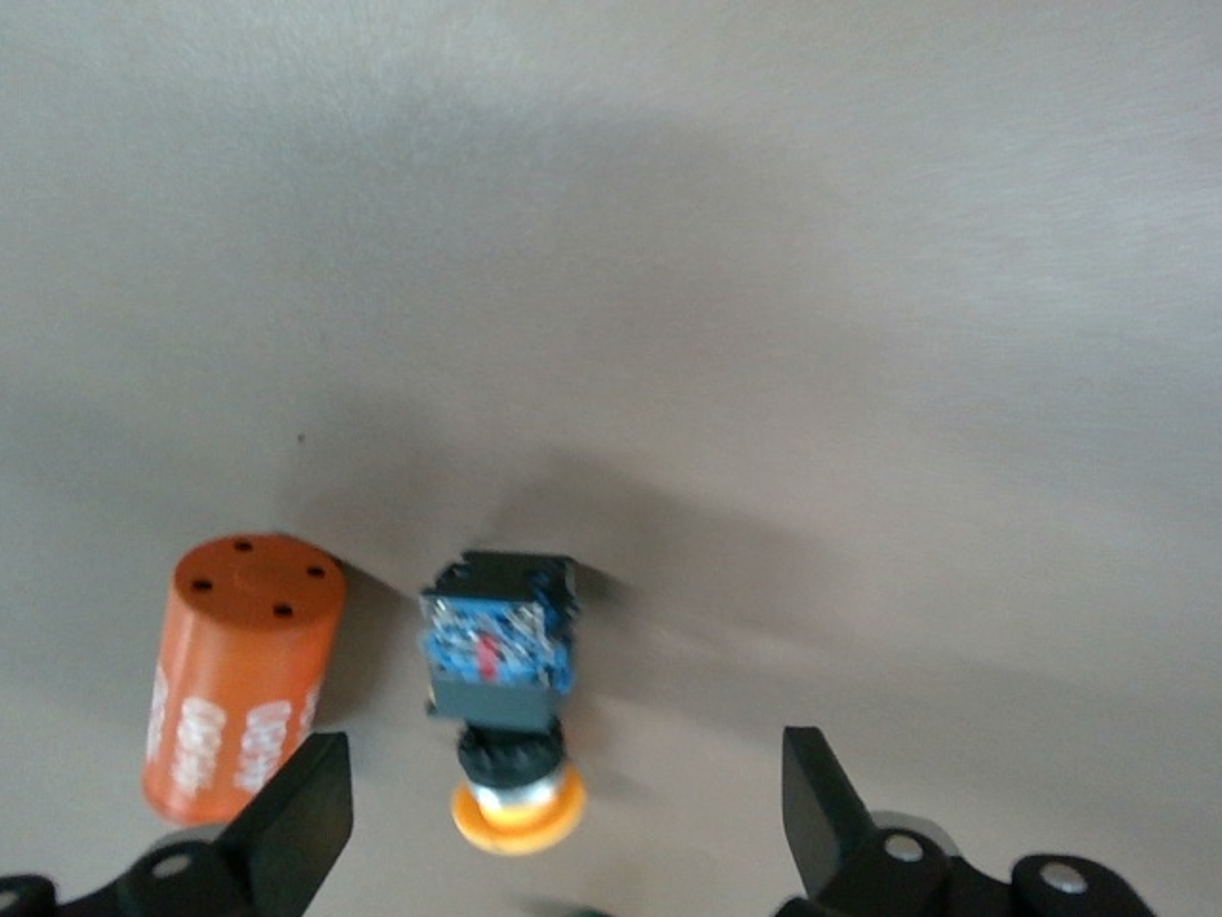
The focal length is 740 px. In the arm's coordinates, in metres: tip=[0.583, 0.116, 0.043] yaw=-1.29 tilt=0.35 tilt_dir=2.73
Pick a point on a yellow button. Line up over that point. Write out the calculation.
Yellow button: pixel (503, 698)
Spot straight below the gripper: (622, 620)
Offset right in the image ≈ -0.026 m
Offset up in the image ≈ -0.009 m
Image right, in the arm's axes = (cos(yaw), sin(yaw)) = (cos(-1.29), sin(-1.29)) = (0.277, -0.961)
Image up, in the arm's axes = (-sin(yaw), cos(yaw)) = (0.961, 0.277)
Move = offset right × image right + offset up × image up = -0.026 × (0.277, -0.961) + (-0.009) × (0.961, 0.277) = (-0.016, 0.022) m
New position = tip + move = (0.583, 0.116) + (-0.016, 0.022) = (0.567, 0.138) m
Distance to move = √((-0.016)² + 0.022²) = 0.027 m
Lined up to begin with (within 0.02 m)? 0.027 ≥ 0.02, so no
